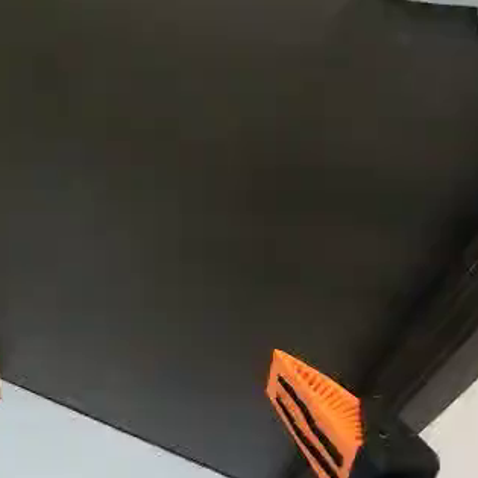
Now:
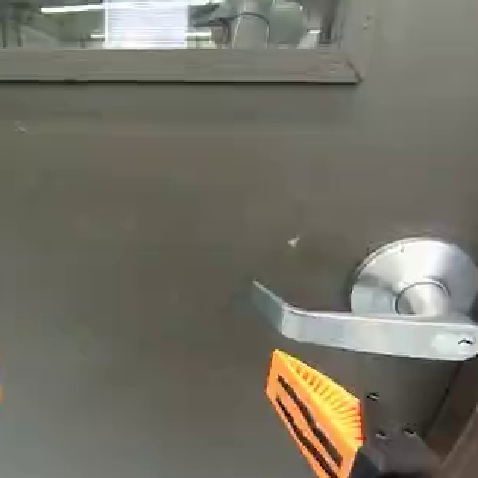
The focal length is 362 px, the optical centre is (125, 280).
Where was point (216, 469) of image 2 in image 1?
[299, 216]
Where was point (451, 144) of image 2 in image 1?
out of view
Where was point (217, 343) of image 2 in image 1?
[332, 62]
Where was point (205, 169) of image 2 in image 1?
out of view
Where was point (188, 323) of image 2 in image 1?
[307, 39]
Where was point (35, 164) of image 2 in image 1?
out of view
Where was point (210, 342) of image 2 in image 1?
[324, 61]
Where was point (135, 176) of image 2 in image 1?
out of view
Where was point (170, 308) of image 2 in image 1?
[292, 21]
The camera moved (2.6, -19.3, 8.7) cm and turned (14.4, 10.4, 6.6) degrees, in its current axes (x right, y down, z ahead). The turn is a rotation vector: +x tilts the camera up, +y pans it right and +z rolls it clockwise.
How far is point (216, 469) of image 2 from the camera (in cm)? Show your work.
Match in image 1: (299, 216)
Lens distortion: small
Corrected for the turn = (299, 216) rotated by (-14.4, -10.4, -6.6) degrees = (219, 295)
Parallax in y = 295 − 469 = -174 px
Pixels from centre = 295 − 280 = 15 px
Depth = (focal length × move down − pixels from centre × move ahead) / parallax = (362 × (-19.3) − 15 × 8.7) / (-174) = (-6986.6 − 130.5) / (-174) = -7117.1 / (-174) = 40.9 cm
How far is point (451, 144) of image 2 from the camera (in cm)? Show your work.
Match in image 1: out of view, so can't triangulate
Depth by eye ≈ 23.6 cm
